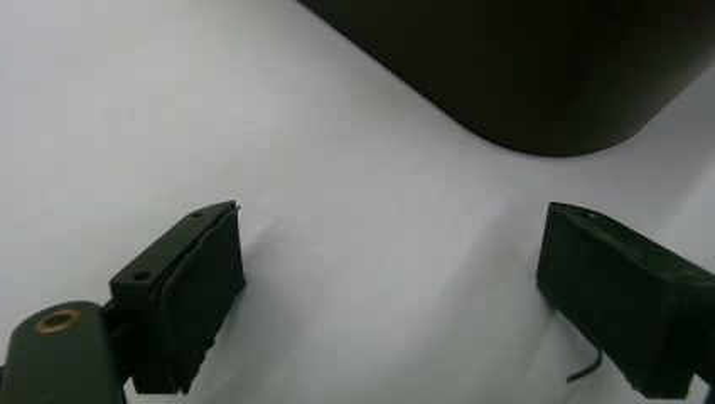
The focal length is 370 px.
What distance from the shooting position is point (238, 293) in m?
0.098

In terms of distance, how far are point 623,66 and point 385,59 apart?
0.243 feet

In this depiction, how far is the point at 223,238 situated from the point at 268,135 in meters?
0.054

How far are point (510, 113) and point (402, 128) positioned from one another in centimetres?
3.5

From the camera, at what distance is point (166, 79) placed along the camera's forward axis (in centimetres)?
13.8

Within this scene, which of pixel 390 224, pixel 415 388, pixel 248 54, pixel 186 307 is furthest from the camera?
pixel 248 54

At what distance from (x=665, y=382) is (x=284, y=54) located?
0.145m

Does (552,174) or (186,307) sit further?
(552,174)

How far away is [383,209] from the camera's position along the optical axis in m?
0.112

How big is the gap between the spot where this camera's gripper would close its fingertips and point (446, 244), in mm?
18

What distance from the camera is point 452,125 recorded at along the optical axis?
12.5cm

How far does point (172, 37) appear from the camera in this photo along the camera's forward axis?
0.486 feet

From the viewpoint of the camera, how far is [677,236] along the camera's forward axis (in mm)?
107

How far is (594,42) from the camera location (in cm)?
8.0

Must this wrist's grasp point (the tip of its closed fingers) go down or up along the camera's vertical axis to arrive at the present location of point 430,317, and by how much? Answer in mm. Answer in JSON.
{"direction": "down", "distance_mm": 23}

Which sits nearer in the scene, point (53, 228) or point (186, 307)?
point (186, 307)

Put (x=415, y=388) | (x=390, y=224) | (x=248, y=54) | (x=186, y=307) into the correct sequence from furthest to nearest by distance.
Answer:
(x=248, y=54) > (x=390, y=224) > (x=415, y=388) > (x=186, y=307)

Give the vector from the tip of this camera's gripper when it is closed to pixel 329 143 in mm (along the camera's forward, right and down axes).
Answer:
(9, -19, -27)

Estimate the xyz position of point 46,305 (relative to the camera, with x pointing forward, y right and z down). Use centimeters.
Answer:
(9.9, -8.5, 2.8)

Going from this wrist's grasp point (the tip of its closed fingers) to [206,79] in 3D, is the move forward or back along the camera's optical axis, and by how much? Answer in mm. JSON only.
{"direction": "forward", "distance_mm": 24}

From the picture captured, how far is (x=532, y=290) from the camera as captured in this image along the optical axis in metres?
0.100

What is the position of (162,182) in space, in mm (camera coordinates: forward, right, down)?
(117, -63, -6)

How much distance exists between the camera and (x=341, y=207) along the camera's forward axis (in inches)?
4.41

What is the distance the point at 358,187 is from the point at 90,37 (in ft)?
0.429

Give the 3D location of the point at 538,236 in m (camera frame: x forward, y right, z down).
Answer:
(0.107, 0.053, 0.010)

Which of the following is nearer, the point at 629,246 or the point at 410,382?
the point at 629,246

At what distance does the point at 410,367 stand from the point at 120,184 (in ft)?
0.342
